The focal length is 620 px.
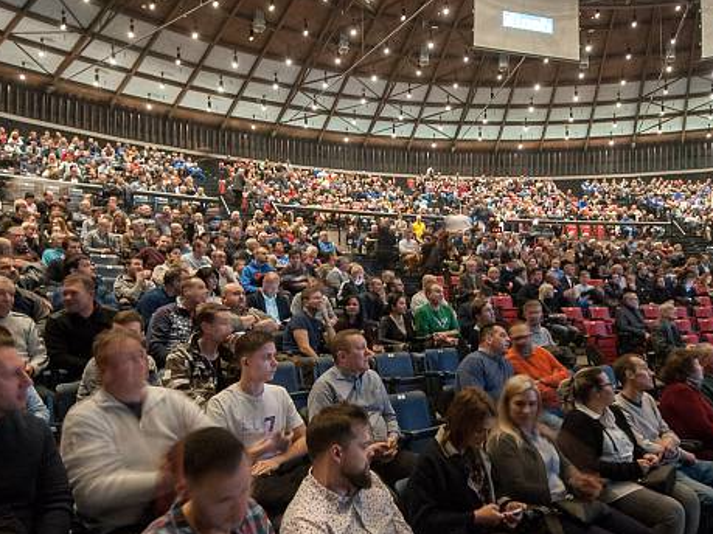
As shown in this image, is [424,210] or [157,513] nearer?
[157,513]

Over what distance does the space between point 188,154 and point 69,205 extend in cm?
1346

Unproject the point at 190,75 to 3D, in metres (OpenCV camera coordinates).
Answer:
(-6.03, -7.06, 23.92)

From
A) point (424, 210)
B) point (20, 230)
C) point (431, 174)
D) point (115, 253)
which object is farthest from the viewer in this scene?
point (431, 174)

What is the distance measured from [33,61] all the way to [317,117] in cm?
1057

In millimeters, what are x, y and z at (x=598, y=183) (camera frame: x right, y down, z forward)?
(10538, -3584, 26234)

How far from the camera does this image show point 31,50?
20.8 meters

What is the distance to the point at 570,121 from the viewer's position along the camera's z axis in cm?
2766

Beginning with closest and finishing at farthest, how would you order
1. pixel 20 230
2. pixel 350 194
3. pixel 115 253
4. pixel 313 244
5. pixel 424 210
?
pixel 20 230 → pixel 115 253 → pixel 313 244 → pixel 424 210 → pixel 350 194

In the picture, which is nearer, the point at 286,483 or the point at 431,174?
the point at 286,483

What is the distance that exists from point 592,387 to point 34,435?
2.46m

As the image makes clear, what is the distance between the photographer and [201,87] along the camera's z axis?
2442 centimetres

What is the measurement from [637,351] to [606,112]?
22.8m

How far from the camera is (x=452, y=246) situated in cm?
1165

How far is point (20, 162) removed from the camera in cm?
1525

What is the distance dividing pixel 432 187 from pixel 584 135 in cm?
833

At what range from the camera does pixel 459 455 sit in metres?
2.50

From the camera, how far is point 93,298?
430cm

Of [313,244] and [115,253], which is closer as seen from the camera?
[115,253]

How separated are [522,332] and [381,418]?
1.83m

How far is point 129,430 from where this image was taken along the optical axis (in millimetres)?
2218

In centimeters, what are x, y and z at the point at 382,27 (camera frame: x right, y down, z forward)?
(106, -886, 2333)

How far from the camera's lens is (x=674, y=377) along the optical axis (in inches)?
151
